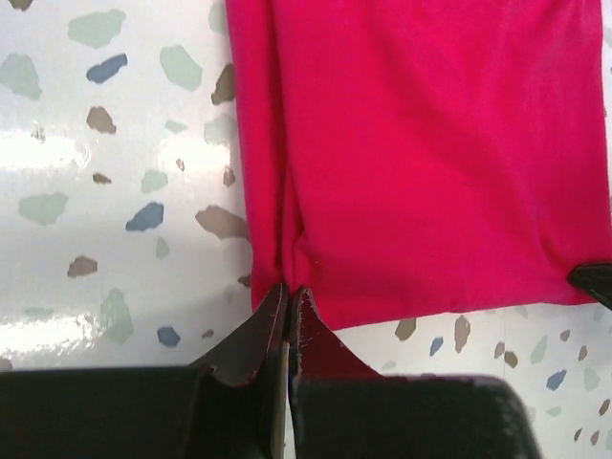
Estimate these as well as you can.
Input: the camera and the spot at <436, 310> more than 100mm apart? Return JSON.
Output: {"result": true}
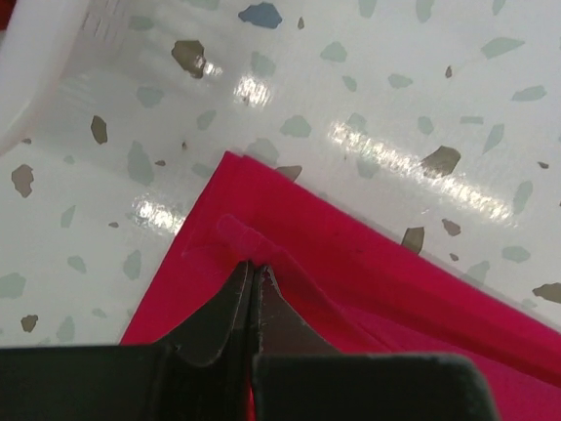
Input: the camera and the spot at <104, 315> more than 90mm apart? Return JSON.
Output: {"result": true}
